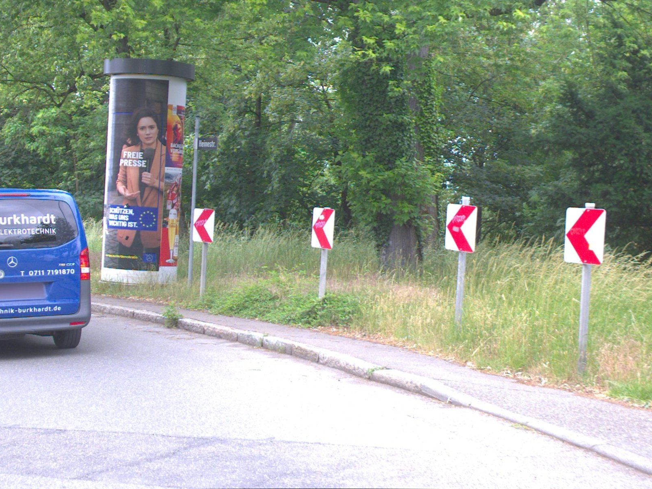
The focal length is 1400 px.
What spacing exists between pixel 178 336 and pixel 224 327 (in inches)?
22.6

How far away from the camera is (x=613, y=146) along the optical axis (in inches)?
771

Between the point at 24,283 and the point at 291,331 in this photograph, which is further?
the point at 291,331

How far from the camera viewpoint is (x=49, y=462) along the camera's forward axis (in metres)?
9.00

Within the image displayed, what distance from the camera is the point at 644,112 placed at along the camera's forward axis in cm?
1905

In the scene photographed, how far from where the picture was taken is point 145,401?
1186 cm

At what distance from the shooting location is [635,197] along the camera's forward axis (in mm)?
19480

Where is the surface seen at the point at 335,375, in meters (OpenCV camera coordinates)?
(0.09, 1.24, 13.38)

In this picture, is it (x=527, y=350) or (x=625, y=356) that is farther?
(x=527, y=350)

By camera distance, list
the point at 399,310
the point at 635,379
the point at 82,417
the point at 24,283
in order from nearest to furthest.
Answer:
the point at 82,417, the point at 635,379, the point at 24,283, the point at 399,310

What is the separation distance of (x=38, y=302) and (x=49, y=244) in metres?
0.62

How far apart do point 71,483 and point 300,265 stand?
13846 mm

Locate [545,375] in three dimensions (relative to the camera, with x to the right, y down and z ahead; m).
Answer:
(2.06, 1.22, 13.14)

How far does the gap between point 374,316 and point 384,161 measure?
5.87m

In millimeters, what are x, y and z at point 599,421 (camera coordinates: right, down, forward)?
(1971, 1270, 10105)

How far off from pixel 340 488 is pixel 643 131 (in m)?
12.1

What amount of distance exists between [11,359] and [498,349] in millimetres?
5318

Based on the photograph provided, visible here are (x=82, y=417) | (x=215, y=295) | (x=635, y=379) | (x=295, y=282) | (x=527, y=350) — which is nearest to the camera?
(x=82, y=417)

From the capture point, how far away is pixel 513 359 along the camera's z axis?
13.5 metres

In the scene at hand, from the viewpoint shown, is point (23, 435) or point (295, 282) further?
point (295, 282)

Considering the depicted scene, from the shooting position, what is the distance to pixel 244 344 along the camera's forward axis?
16.1m

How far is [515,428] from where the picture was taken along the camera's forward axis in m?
9.90

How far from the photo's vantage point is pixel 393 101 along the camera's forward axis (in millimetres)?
22257
